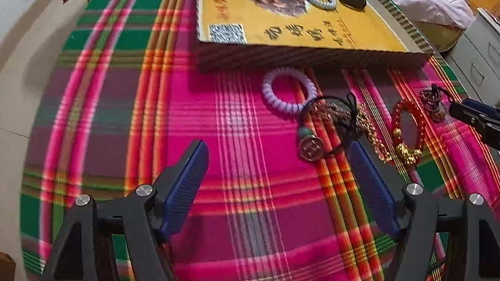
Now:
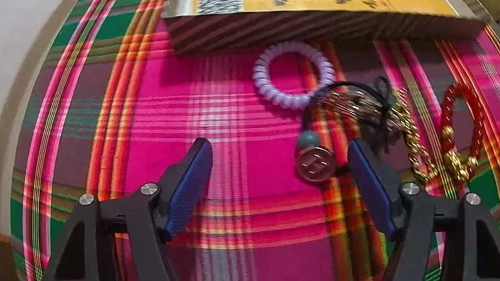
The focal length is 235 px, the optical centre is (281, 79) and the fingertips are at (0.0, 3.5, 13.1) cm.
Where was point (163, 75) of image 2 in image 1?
[190, 85]
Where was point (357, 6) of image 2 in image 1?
[330, 43]
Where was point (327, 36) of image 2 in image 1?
[309, 64]
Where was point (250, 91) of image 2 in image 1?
[259, 100]
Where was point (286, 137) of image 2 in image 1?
[288, 133]
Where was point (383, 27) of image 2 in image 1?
[349, 59]
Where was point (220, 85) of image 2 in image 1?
[237, 96]
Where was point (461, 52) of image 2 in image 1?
[407, 78]
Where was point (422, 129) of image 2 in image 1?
[378, 129]
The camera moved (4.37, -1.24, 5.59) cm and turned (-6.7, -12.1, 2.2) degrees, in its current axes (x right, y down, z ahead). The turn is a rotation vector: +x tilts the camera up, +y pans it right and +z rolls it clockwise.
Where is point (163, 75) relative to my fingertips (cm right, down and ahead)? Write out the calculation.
In image 1: (190, 85)
Lens distortion: noticeable, but triangulation still works here
Corrected for the turn = (190, 85) rotated by (6.7, 12.1, -2.2) degrees = (243, 60)
Disparity in x = 243 - 163 = 80 px
Pixels from centre = 243 - 281 = -38 px
Depth = (focal length * move right - pixels from centre * move ahead) / disparity = (235 * 4.37 - (-38) * 5.59) / 80 = (1026.95 - (-212.42)) / 80 = 1239.37 / 80 = 15.5 cm
Right of the camera ~ -8.5 cm
Down from the camera ~ -0.3 cm
Offset = (right, down, depth) - fingertips = (-8.5, -0.3, 15.5) - (0.0, 3.5, 13.1) = (-8.5, -3.8, 2.4) cm
If I closed now, would that point be between the fingertips? no
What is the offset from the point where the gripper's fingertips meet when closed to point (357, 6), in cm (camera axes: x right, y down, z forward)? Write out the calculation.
In image 1: (330, 43)
Lens distortion: too large to triangulate
Estimated depth ~ 20.2 cm
Right of the camera ~ 7.1 cm
Down from the camera ~ -6.8 cm
Offset = (right, down, depth) - fingertips = (7.1, -6.8, 20.2) - (0.0, 3.5, 13.1) = (7.1, -10.3, 7.1) cm
If I closed now, would that point be between the fingertips? no
